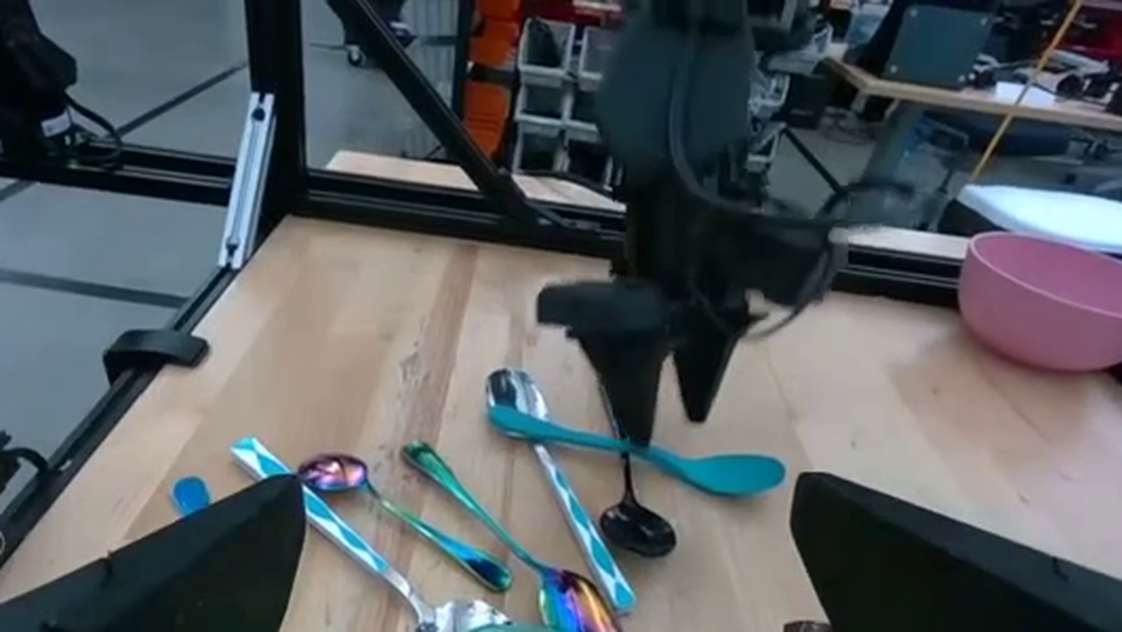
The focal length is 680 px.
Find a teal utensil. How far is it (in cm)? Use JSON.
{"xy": [733, 475], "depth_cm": 40.6}
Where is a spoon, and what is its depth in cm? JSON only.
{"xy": [573, 607], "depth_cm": 30.9}
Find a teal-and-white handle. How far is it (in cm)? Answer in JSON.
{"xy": [600, 561], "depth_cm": 33.9}
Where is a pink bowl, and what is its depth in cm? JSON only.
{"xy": [1040, 295], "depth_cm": 50.3}
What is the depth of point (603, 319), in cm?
31.0
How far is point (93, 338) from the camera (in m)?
1.794
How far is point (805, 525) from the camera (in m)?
0.104
